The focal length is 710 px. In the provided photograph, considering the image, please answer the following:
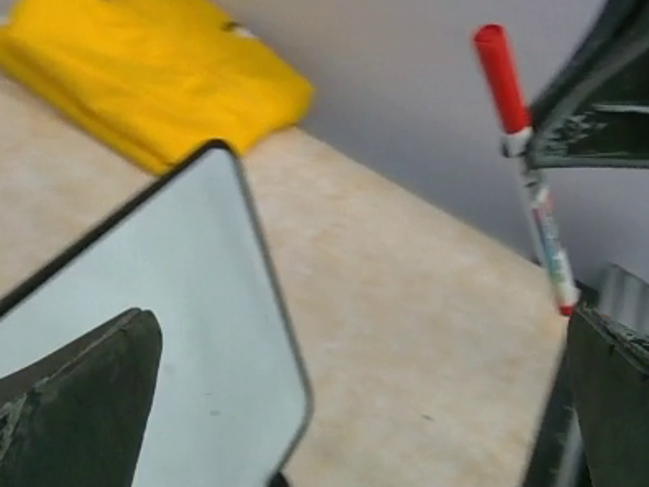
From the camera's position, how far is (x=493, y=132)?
31.21 inches

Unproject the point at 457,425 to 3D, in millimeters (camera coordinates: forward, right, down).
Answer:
(568, 107, 146)

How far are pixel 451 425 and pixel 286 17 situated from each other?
52.3 cm

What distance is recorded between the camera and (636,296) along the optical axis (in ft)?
2.577

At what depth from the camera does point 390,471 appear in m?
0.514

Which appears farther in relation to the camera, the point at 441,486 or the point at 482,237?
the point at 482,237

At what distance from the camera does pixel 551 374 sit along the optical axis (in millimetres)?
650

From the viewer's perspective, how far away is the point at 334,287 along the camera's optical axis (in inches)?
25.26

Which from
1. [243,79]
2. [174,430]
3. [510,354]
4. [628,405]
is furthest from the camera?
[243,79]

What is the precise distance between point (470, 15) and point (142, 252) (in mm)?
530

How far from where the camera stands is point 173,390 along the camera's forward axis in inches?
14.23

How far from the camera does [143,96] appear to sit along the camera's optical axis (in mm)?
689

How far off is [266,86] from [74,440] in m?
0.711

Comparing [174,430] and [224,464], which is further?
[224,464]

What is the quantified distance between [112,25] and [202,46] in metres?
0.098

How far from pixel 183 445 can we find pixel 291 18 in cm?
60.5

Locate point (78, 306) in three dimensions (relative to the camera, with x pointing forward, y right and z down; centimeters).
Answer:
(30.6, -10.4, 2.7)

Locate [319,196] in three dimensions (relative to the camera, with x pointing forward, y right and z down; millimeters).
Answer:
(741, -4, -49)

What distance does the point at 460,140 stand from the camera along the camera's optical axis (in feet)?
2.681

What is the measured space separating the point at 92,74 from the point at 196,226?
14.41 inches

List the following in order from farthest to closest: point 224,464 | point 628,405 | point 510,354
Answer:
1. point 510,354
2. point 224,464
3. point 628,405

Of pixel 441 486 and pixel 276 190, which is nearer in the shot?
pixel 441 486

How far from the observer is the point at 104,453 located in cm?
12.1
